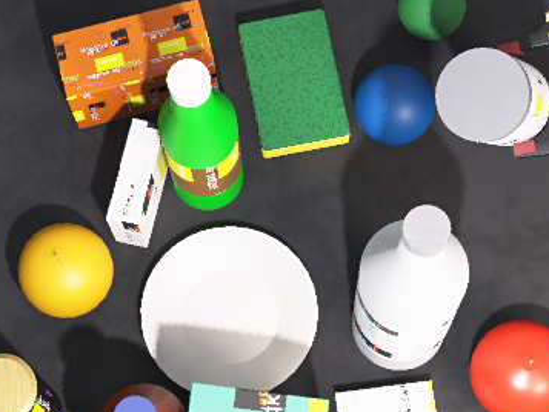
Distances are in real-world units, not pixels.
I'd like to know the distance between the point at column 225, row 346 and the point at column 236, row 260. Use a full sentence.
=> The actual distance between the point at column 225, row 346 and the point at column 236, row 260 is close to 0.07 metres.
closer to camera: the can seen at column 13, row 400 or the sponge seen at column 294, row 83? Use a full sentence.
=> Between the can seen at column 13, row 400 and the sponge seen at column 294, row 83, the one closer to the camera is the can.
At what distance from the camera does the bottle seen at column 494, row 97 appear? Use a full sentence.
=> The distance between the lens and the bottle seen at column 494, row 97 is 1.10 metres.
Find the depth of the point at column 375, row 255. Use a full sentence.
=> The point at column 375, row 255 lies at roughly 1.07 metres from the camera.
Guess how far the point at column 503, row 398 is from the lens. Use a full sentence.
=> Measured from the camera, the point at column 503, row 398 is 1.18 metres away.
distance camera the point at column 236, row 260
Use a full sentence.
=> The point at column 236, row 260 lies at roughly 1.28 metres from the camera.
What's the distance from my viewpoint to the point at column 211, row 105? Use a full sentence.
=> The camera is separated from the point at column 211, row 105 by 1.12 metres.
